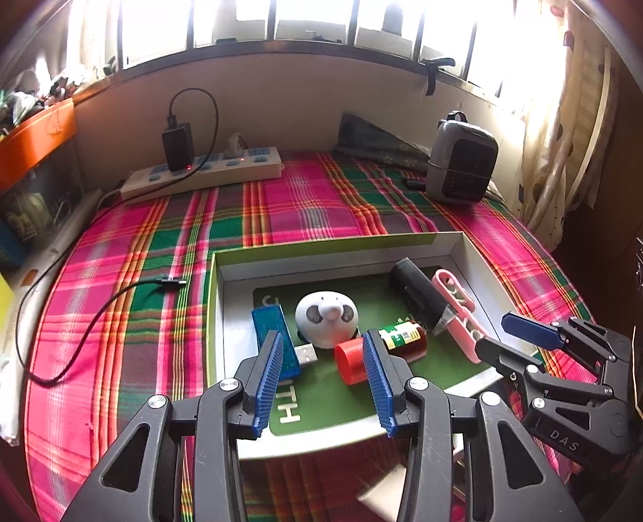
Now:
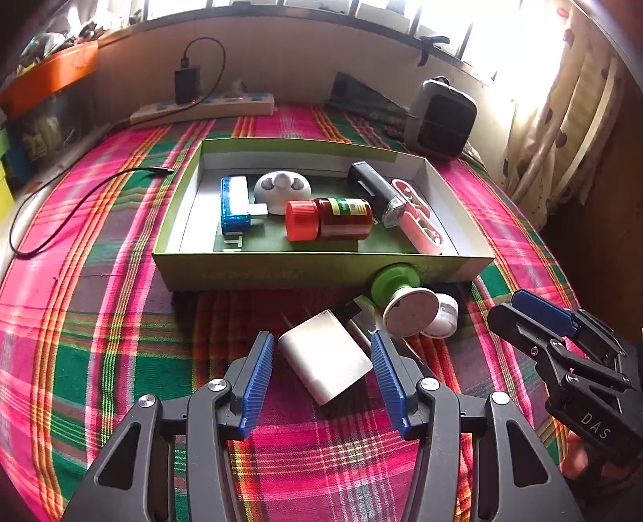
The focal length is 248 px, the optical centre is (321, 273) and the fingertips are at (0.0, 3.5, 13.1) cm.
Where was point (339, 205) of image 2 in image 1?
[393, 338]
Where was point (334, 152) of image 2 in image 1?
[370, 246]
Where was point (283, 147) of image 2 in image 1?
[314, 250]
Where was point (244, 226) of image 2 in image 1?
[293, 375]
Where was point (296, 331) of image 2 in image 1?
[374, 493]
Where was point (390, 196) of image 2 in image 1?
[440, 307]
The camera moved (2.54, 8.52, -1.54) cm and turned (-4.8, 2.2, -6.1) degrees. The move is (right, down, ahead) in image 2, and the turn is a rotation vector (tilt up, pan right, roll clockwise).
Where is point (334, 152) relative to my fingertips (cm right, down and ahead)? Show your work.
Match in image 1: (370, 246)
Lens distortion: too large to triangulate
Depth ≈ 22.9 cm
Right of the camera ≈ 1.4 cm
Down from the camera ≈ -12.1 cm
Offset = (right, down, depth) - fingertips = (1.4, -12.1, 22.9) - (0.0, 3.5, 13.1) = (1.4, -15.6, 9.8) cm
Between the fingers? no
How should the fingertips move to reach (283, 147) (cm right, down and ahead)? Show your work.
Match in image 1: (314, 250)
Lens distortion: too large to triangulate
Depth ≈ 21.6 cm
Right of the camera ≈ -3.6 cm
Down from the camera ≈ -12.1 cm
Offset = (right, down, depth) - fingertips = (-3.6, -12.1, 21.6) - (0.0, 3.5, 13.1) = (-3.6, -15.6, 8.5) cm
Between the fingers? no
